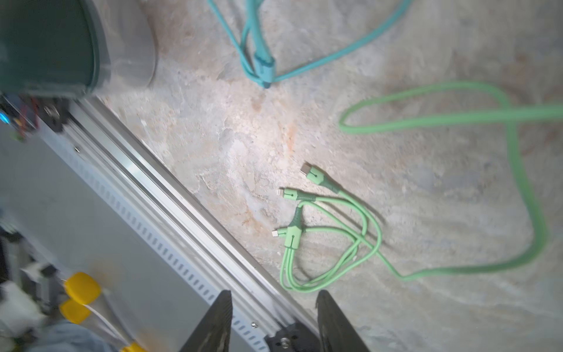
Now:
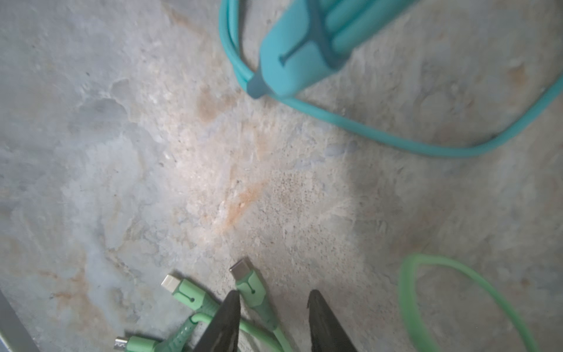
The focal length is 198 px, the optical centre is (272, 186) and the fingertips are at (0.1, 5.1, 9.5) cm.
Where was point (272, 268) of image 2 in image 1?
[321, 160]
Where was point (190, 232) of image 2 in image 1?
[277, 165]
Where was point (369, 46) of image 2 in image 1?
[304, 21]
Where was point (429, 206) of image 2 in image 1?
[392, 66]
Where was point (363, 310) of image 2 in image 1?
[391, 155]
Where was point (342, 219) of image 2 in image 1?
[343, 111]
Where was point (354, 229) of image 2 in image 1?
[353, 112]
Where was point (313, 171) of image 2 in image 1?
[313, 98]
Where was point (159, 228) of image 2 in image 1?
[264, 170]
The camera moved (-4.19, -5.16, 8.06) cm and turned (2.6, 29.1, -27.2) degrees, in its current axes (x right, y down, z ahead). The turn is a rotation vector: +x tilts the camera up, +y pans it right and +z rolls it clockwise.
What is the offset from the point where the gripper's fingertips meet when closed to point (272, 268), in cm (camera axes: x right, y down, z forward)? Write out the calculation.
Same point in image 1: (321, 160)
Lens distortion: small, but non-square pixels can throw off triangulation
Depth by eye ≈ 10.1 cm
Right of the camera ≈ 0.0 cm
Down from the camera ≈ 3.9 cm
Offset = (right, down, depth) − fingertips = (0.0, 3.9, 10.1) − (0.1, 5.1, 9.5) = (-0.1, -1.2, 0.6) cm
Is that point where the fingertips would close? maybe
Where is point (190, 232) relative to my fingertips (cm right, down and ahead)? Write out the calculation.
Same point in image 1: (277, 165)
Lens distortion: small
Without the rotation = (277, 165) rotated by (-2.6, -29.1, 27.2) degrees = (181, 152)
Shift in y = 152 − 232 = -80 px
Pixels from centre = 152 − 186 = -34 px
Depth = (focal length × move down − pixels from centre × move ahead) ÷ shift = (198 × (-5.16) − (-34) × 8.06) ÷ (-80) = (-1021.68 − (-274.04)) ÷ (-80) = -747.64 ÷ (-80) = 9.3 cm
Right of the camera ≈ -3.9 cm
Down from the camera ≈ 2.0 cm
Offset = (right, down, depth) − fingertips = (-3.9, 2.0, 9.3) − (0.1, 5.1, 9.5) = (-4.0, -3.1, -0.2) cm
Is that point where the fingertips would close? no
